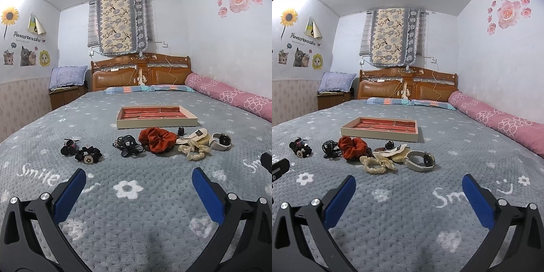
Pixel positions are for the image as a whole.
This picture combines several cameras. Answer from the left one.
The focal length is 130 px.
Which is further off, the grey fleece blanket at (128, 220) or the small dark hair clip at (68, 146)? the small dark hair clip
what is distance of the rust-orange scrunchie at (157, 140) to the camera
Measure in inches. about 12.5 in
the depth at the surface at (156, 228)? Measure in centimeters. about 14.5 cm
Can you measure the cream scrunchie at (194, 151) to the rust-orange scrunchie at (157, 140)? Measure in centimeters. about 10.0 cm
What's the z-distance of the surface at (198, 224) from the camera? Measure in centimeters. about 13.9 cm
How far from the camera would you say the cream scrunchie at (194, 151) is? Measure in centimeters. about 30.5 cm
